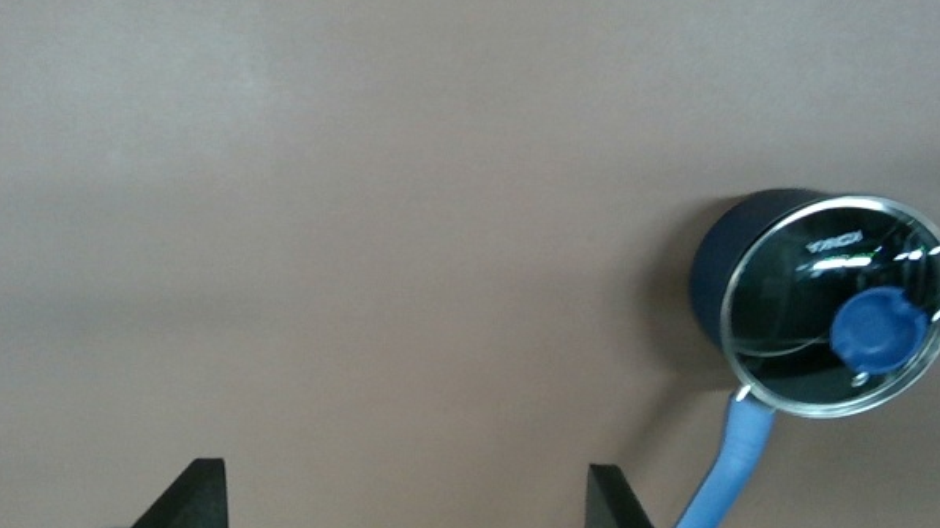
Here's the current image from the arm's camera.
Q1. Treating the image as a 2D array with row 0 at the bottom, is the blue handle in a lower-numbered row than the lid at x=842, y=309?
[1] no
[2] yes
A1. [2]

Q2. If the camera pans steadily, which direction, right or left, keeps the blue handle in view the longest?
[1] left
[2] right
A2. [2]

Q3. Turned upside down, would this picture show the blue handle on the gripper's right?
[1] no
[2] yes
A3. [1]

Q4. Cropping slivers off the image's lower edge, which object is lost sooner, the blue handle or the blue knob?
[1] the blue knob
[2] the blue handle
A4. [2]

